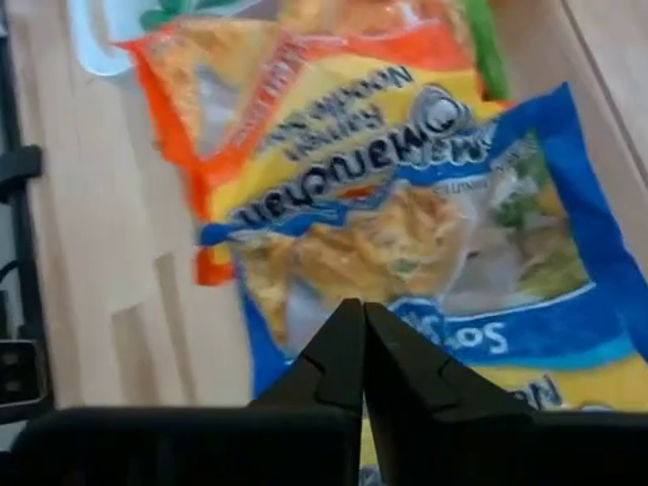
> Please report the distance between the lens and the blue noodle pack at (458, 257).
12.9 cm
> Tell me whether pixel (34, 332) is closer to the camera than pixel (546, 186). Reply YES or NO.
NO
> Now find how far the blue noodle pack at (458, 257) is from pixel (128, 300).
25.4 cm
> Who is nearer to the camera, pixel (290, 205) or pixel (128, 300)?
pixel (290, 205)
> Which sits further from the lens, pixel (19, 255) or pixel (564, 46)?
pixel (19, 255)
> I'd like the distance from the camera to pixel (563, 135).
12.5 cm
